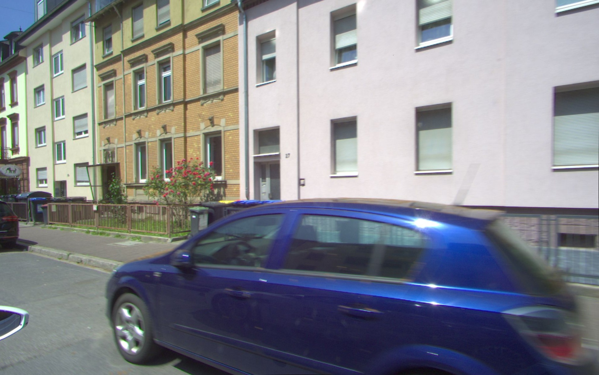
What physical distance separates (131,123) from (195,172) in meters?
6.86

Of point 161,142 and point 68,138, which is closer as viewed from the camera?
point 161,142

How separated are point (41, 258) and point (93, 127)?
12464mm

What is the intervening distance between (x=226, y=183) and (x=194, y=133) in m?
2.79

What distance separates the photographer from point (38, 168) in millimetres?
22135

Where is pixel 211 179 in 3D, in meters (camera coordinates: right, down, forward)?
(-2.90, -0.42, 10.09)

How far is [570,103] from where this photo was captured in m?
6.48

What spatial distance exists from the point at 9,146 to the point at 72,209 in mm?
19943

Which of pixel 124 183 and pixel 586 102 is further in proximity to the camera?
pixel 124 183

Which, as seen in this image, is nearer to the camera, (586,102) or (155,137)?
(586,102)

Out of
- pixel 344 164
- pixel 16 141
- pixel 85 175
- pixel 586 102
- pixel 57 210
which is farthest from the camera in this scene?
pixel 16 141

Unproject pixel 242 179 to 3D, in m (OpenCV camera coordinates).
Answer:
(-2.10, -0.47, 11.16)

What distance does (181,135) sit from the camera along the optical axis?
42.6 ft

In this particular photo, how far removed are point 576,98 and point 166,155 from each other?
555 inches

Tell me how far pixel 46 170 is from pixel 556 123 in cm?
2783

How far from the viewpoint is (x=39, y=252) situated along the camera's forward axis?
842 cm

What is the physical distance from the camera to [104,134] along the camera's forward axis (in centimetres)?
1676

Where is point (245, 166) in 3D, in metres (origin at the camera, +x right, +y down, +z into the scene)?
(-1.94, -0.92, 11.00)

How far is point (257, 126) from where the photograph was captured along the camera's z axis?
1070 centimetres

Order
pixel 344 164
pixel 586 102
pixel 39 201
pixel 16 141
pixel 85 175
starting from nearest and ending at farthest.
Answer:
pixel 586 102 < pixel 344 164 < pixel 39 201 < pixel 85 175 < pixel 16 141

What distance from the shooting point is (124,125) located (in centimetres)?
1565

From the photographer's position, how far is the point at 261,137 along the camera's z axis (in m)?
11.2

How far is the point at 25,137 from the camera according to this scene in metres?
23.1
